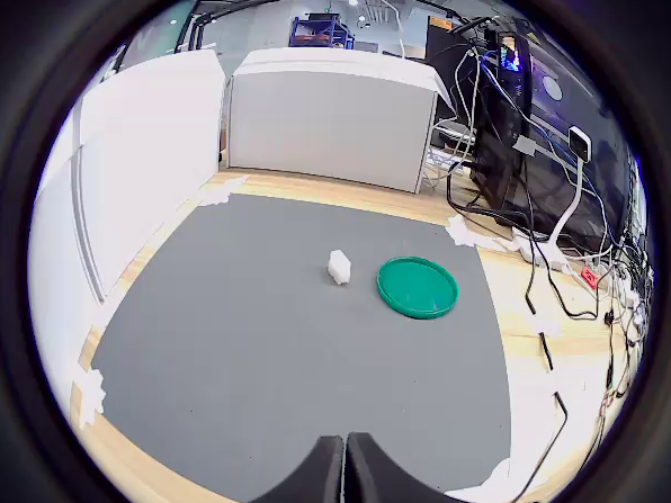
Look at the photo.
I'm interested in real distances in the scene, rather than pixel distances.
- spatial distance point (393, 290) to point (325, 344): 0.09 meters.
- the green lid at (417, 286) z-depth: 0.32 meters.
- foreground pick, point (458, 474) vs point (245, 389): Point (458, 474).
